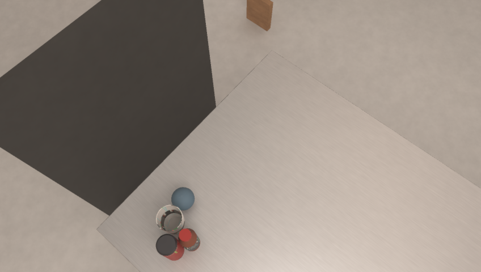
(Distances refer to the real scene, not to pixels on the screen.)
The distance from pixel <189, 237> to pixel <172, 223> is 16.9 cm.
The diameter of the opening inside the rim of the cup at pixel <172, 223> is 6.6 cm.
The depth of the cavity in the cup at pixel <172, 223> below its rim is 10.4 cm.
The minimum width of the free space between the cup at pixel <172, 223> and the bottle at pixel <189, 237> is 1.1 cm.
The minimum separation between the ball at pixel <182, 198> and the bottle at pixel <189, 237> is 6.5 cm.
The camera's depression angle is 66 deg.
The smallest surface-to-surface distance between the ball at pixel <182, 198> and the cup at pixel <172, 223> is 0.9 cm.
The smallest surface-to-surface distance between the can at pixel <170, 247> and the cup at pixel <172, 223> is 0.9 cm.
